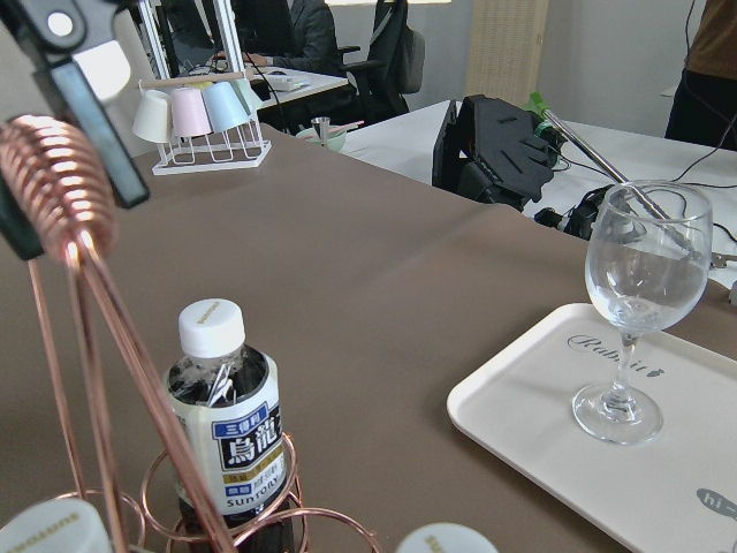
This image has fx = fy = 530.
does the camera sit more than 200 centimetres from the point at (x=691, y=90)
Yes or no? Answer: no
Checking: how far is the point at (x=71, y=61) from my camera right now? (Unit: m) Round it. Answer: Its depth is about 0.12 metres.
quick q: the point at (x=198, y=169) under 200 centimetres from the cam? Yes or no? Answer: yes
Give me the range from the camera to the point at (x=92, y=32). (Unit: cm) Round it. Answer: About 12 centimetres from the camera.
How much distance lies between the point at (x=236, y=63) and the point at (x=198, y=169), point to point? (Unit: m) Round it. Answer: Close to 0.34 metres.
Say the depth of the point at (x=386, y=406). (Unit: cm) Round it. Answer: I'd say 49 centimetres.
